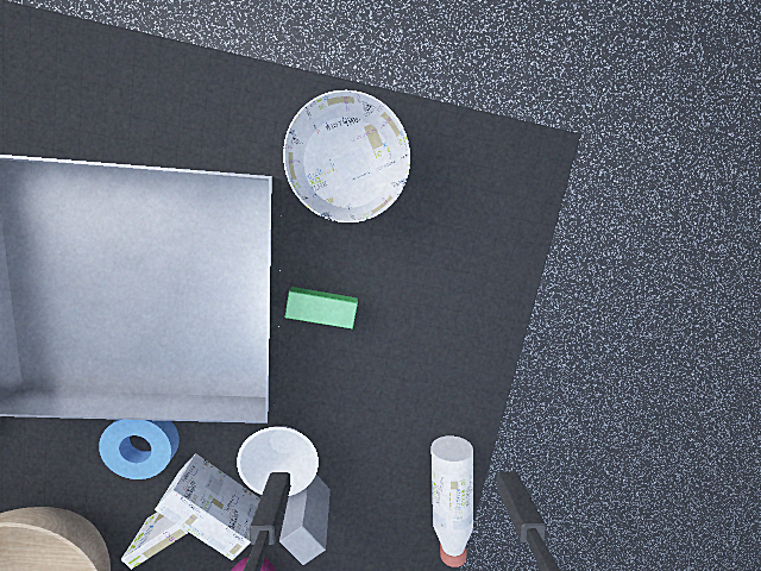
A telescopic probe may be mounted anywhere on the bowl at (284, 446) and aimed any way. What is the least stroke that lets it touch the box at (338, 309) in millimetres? 107 mm.
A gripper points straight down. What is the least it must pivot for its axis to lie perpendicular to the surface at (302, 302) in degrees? 0°.
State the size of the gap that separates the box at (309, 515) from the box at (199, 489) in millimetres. 40 mm.
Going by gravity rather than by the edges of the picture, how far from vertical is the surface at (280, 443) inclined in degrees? 90°.
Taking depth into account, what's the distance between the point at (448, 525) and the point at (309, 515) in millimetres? 152 mm.
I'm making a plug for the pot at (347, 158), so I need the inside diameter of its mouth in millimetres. 105 mm.
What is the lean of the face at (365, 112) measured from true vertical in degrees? 18°.
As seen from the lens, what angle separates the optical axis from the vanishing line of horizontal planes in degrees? 77°.
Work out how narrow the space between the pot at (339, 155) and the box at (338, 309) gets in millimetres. 79 mm.
